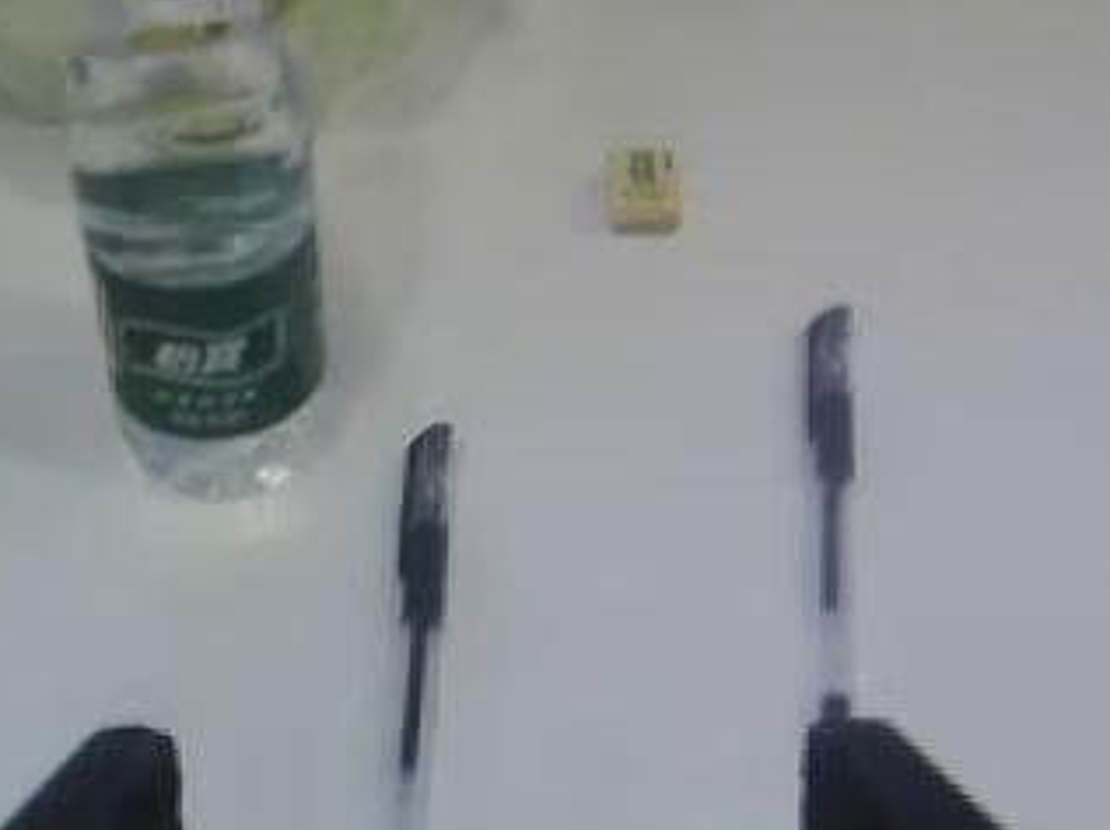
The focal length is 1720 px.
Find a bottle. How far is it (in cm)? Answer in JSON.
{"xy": [190, 134], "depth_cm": 39.5}
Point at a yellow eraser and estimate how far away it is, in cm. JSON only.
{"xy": [642, 169], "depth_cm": 56.6}
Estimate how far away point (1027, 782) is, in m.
0.419
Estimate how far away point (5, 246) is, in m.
0.552
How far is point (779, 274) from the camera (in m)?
0.547
